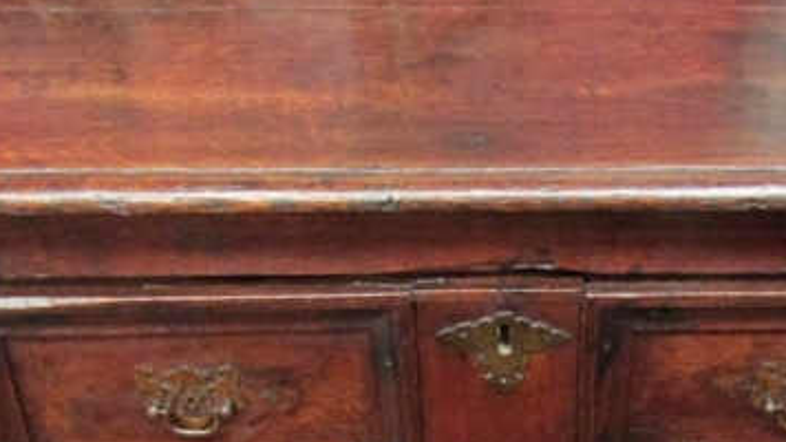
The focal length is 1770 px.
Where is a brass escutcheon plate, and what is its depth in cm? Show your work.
Pixel: (502, 345)
Endpoints: (436, 337), (570, 341)
Size in the image = √((570 − 436)² + (341 − 337)²) = 134 px
Real size ≈ 7.7 cm
Distance from the camera = focal length × real size / size in the image = 1770 × 7.7 / 134 = 101.7 cm
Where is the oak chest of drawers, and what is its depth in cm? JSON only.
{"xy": [511, 421], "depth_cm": 104.8}
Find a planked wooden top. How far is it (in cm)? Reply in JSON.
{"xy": [546, 87], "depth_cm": 102.7}
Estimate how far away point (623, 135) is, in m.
0.978
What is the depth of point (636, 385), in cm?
105.0
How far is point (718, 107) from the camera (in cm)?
100.9
